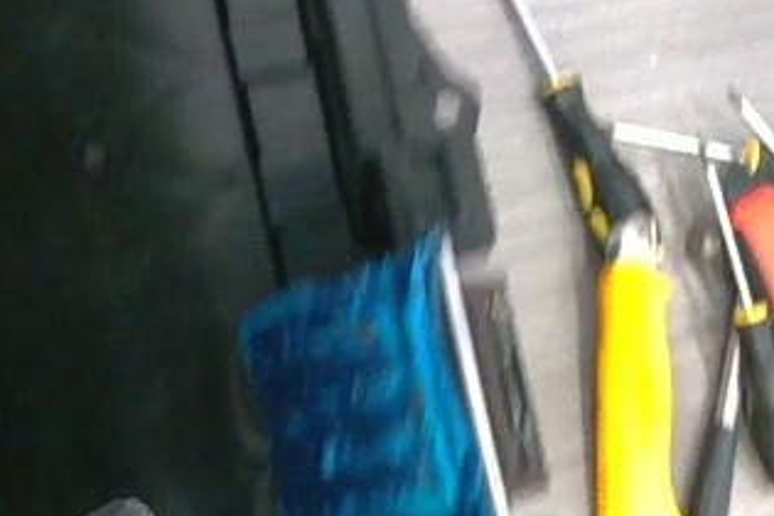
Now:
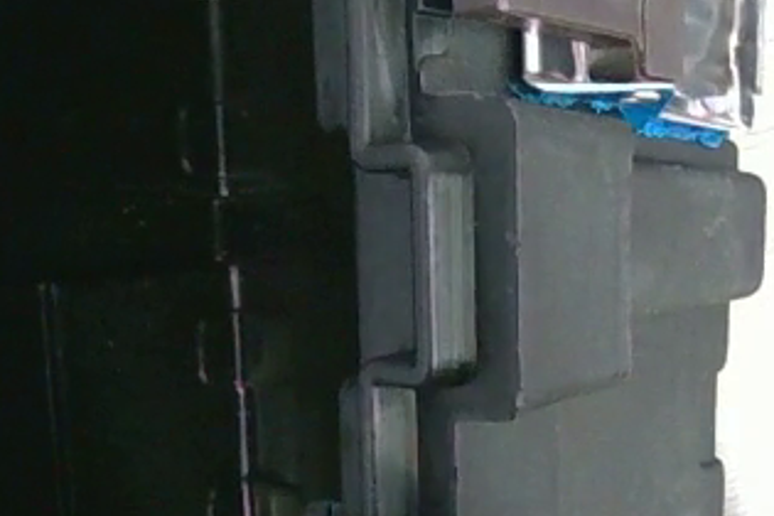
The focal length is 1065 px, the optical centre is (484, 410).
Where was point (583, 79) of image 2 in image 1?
out of view
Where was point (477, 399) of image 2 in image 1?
moved
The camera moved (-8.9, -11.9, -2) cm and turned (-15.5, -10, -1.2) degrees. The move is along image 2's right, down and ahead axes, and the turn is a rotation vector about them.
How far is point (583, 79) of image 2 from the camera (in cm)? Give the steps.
In image 1: out of view, so can't triangulate
Depth by eye ≈ 12.4 cm
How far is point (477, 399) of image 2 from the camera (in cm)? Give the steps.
In image 1: it moved, so can't triangulate
Depth by eye ≈ 11.6 cm
